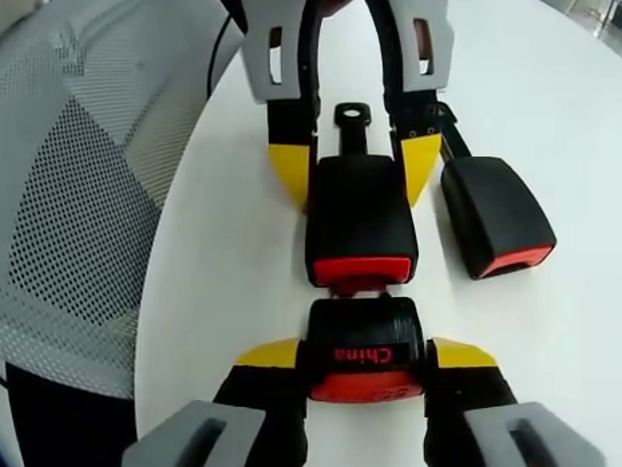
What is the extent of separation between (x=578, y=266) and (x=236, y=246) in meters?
0.245

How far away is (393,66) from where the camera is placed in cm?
11.1

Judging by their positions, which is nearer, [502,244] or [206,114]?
[502,244]

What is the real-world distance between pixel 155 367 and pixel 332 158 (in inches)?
6.41

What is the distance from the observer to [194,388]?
12.9 centimetres

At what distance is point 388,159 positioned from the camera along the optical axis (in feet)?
0.512

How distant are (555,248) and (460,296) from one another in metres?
0.095

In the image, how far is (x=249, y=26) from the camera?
0.314ft

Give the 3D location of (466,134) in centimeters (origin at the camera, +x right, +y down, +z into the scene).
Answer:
(13.2, -8.7, 20.9)

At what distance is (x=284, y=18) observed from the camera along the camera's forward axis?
9.2 cm

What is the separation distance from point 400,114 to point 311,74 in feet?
0.153

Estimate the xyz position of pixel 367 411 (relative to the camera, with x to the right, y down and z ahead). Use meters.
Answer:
(0.025, 0.088, 0.119)

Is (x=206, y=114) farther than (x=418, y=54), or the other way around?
(x=206, y=114)

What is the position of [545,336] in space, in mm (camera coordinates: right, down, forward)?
(140, 66, 121)

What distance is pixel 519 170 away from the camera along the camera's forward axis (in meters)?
0.188

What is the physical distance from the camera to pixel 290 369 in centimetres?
8.7

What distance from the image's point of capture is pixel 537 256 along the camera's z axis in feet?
0.405

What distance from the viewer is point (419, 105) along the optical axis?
4.66 inches

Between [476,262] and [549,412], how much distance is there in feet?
0.329

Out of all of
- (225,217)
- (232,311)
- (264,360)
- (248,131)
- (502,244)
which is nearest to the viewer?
(264,360)

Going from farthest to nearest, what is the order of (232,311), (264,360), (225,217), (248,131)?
(248,131), (225,217), (232,311), (264,360)

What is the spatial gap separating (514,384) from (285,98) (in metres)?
0.192
